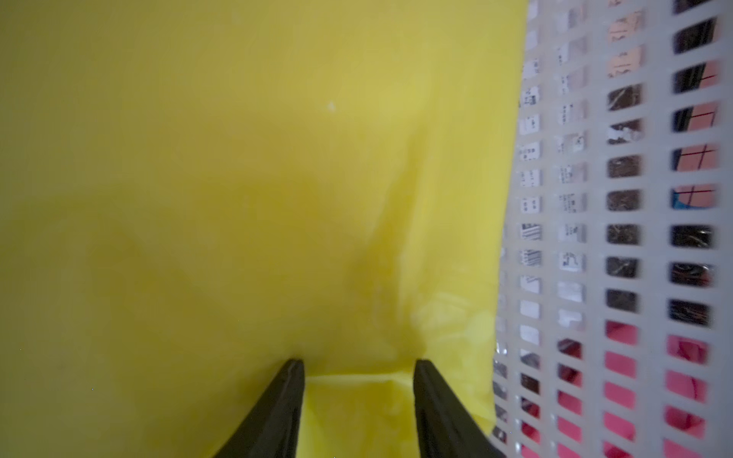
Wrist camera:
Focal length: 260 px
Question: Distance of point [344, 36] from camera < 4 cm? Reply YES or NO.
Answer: NO

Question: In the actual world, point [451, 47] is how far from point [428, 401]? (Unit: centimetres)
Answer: 10.7

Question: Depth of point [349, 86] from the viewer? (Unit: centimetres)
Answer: 8.3

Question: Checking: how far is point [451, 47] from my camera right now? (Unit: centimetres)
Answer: 8.5

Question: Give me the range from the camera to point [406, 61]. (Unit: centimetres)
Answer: 8.3

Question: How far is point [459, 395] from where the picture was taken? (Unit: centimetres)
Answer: 10.7

